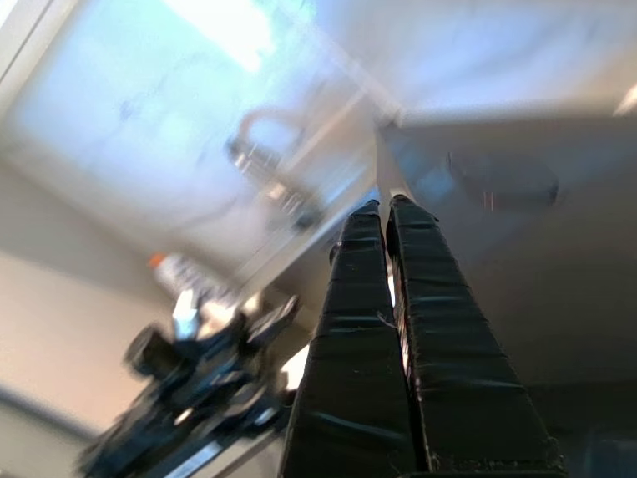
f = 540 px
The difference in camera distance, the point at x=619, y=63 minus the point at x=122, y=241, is -0.7 metres.
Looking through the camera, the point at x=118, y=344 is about 1.2 metres away.
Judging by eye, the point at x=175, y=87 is 1.2 metres from the camera.
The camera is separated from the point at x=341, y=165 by 1.3 metres.
